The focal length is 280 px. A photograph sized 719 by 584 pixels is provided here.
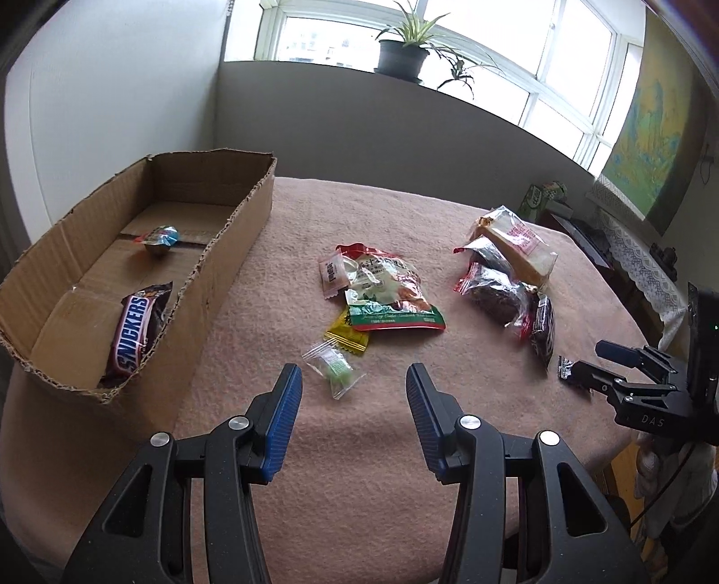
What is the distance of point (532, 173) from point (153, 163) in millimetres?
1135

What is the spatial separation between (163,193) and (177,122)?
294mm

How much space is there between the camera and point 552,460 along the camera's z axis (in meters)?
0.052

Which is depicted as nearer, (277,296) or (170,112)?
(277,296)

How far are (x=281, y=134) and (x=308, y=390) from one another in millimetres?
747

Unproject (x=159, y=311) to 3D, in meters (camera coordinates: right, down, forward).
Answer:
(-0.124, 0.008, 0.144)

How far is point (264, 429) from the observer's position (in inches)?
2.83

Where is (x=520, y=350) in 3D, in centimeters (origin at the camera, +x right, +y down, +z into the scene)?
(14.6, 4.6, 20.9)

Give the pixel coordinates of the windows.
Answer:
[517,59]

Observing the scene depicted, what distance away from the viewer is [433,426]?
0.248 ft

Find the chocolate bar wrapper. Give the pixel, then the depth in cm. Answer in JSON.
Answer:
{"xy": [134, 333], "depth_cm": 11.9}

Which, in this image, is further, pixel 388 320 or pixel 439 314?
pixel 439 314

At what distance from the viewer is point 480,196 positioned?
883 millimetres

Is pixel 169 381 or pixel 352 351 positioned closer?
pixel 169 381

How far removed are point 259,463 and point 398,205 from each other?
351mm

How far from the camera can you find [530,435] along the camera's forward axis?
150 millimetres

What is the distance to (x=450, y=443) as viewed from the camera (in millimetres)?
70

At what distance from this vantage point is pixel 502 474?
0.052 metres

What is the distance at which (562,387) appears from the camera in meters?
0.187
